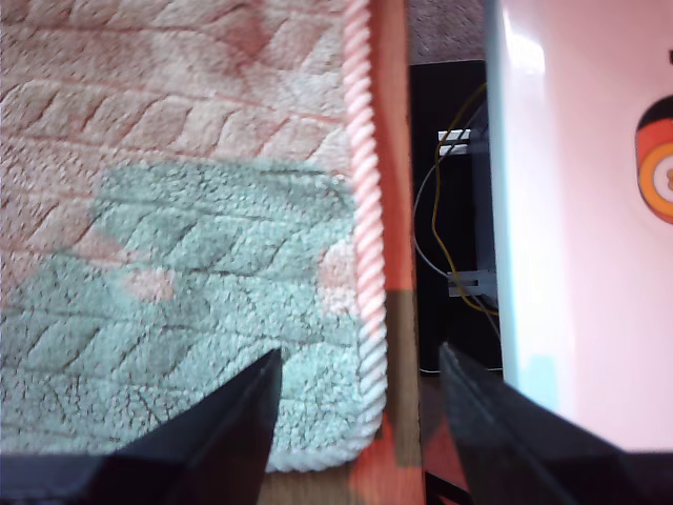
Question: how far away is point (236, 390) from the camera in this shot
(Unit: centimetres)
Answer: The depth is 10.4 centimetres.

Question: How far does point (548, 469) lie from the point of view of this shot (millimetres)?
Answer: Close to 74 millimetres.

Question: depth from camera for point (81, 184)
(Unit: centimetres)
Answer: I'd estimate 17.5 centimetres.

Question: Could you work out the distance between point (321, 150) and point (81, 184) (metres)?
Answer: Straight line: 0.088 metres.

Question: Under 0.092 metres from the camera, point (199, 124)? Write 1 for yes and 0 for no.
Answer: 0

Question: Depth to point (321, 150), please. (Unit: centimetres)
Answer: That's 17.5 centimetres.

